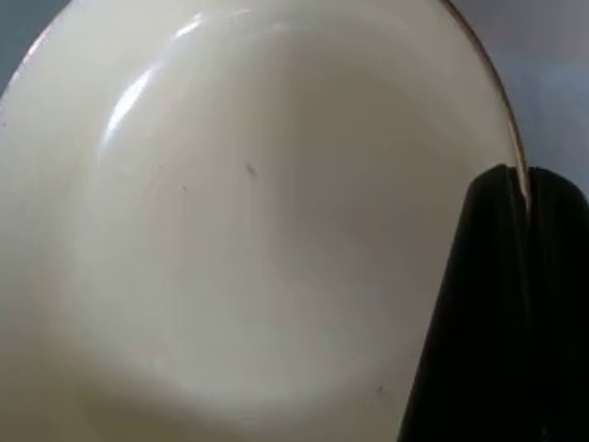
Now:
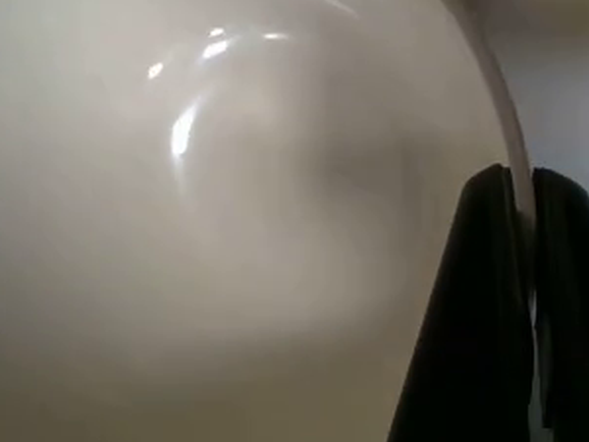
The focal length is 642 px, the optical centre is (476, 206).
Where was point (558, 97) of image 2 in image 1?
[526, 0]
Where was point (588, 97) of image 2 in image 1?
[552, 2]
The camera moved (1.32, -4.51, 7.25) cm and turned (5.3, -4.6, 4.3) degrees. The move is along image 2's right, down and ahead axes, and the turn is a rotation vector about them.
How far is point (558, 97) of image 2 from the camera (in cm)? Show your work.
In image 1: (526, 0)
Lens distortion: small
Without the rotation = (526, 0) rotated by (-5.3, 4.6, -4.3) degrees = (563, 57)
Shift in y = 57 - 97 = -40 px
Pixels from centre = 57 - 206 = -149 px
Depth = (focal length * move down - pixels from centre * move ahead) / shift = (642 * (-4.51) - (-149) * 7.25) / (-40) = (-2895.42 - (-1080.25)) / (-40) = -1815.17 / (-40) = 45.4 cm
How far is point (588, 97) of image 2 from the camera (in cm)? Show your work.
In image 1: (552, 2)
Lens distortion: small
Without the rotation = (552, 2) rotated by (-5.3, 4.6, -4.3) degrees = (589, 57)
Shift in y = 57 - 97 = -40 px
Pixels from centre = 57 - 206 = -149 px
Depth = (focal length * move down - pixels from centre * move ahead) / shift = (642 * (-4.51) - (-149) * 7.25) / (-40) = (-2895.42 - (-1080.25)) / (-40) = -1815.17 / (-40) = 45.4 cm
